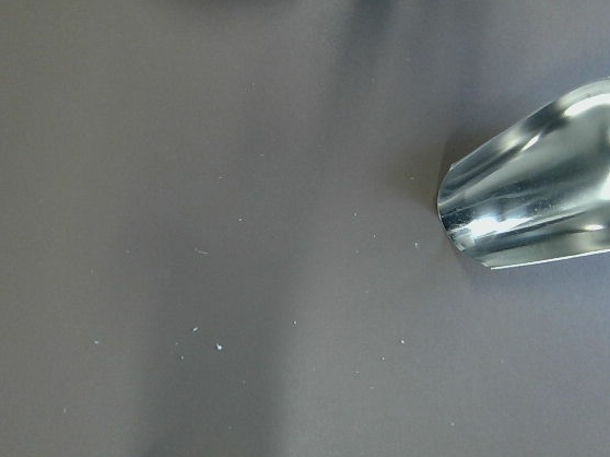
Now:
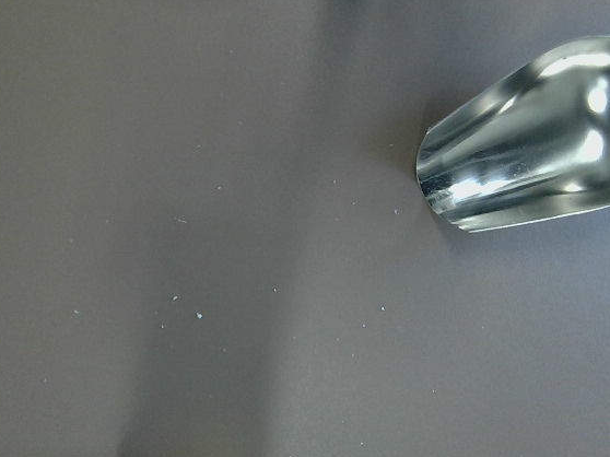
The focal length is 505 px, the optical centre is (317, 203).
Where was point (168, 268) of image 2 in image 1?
[189, 299]
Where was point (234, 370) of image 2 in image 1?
[253, 401]
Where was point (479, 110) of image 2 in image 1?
[502, 147]
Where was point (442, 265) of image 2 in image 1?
[462, 299]
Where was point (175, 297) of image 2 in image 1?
[195, 329]
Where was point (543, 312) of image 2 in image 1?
[563, 347]
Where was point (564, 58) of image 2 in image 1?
[589, 96]
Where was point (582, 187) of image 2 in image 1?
[604, 225]
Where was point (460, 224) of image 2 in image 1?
[482, 260]
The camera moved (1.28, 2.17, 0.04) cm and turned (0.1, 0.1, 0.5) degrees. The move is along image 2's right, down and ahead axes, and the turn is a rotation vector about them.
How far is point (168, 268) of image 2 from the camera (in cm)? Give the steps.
Match in image 1: (189, 299)
Lens distortion: small
Corrected for the turn = (189, 299) rotated by (-0.1, -0.1, -0.5) degrees = (189, 301)
Parallax in y = 301 - 268 = 33 px
Pixels from centre = 301 - 203 = 98 px
Depth = (focal length * move down - pixels from centre * move ahead) / parallax = (505 * 2.17 - 98 * 0.04) / 33 = (1095.85 - 3.92) / 33 = 1091.93 / 33 = 33.1 cm
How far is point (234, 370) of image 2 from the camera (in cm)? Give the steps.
Match in image 1: (253, 401)
Lens distortion: small
Corrected for the turn = (253, 401) rotated by (-0.1, -0.1, -0.5) degrees = (254, 403)
Parallax in y = 403 - 370 = 33 px
Pixels from centre = 403 - 203 = 200 px
Depth = (focal length * move down - pixels from centre * move ahead) / parallax = (505 * 2.17 - 200 * 0.04) / 33 = (1095.85 - 8) / 33 = 1087.85 / 33 = 33.0 cm
